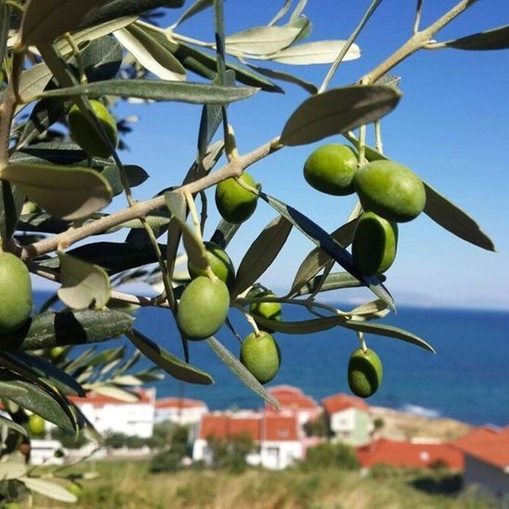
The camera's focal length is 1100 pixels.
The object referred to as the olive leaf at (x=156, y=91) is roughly six centimetres long.
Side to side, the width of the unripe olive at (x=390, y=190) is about two centimetres.
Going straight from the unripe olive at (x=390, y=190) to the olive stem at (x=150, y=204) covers eight centimetres.
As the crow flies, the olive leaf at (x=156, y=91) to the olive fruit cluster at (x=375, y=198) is eight centimetres.
